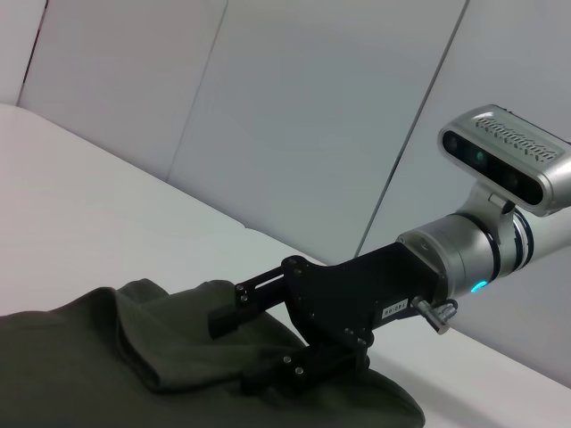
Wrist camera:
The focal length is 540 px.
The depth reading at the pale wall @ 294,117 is thirty-five inches.
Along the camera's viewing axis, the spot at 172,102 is thirty-nine inches out.
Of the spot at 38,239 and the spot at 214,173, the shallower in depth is the spot at 38,239.
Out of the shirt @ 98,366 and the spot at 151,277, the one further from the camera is the spot at 151,277.
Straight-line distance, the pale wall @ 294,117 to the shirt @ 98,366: twenty-four inches.
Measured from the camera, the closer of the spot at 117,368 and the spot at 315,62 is the spot at 117,368.
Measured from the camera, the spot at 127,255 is twenty-two inches away.
